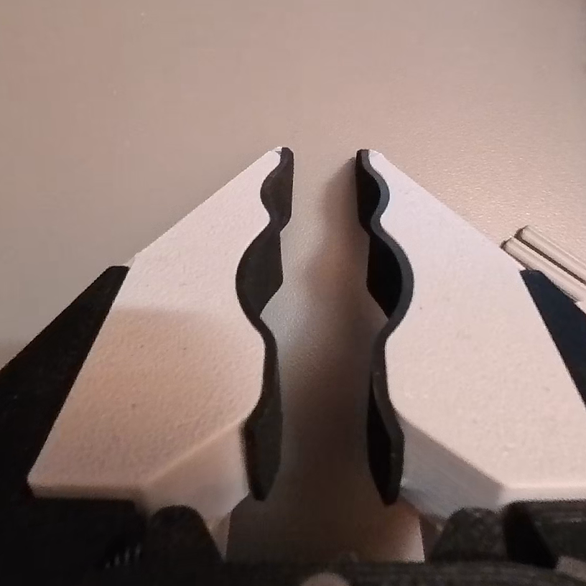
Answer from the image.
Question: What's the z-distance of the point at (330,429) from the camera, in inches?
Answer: The camera is 5.6 in from the point at (330,429).

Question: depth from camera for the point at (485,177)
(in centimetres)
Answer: Roughly 15.1 cm.

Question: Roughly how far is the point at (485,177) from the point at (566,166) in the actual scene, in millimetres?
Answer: Estimated: 23 mm.

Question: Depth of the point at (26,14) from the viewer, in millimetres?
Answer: Approximately 160 mm.

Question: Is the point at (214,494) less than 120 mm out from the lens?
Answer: Yes

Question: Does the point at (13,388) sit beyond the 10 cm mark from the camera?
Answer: No

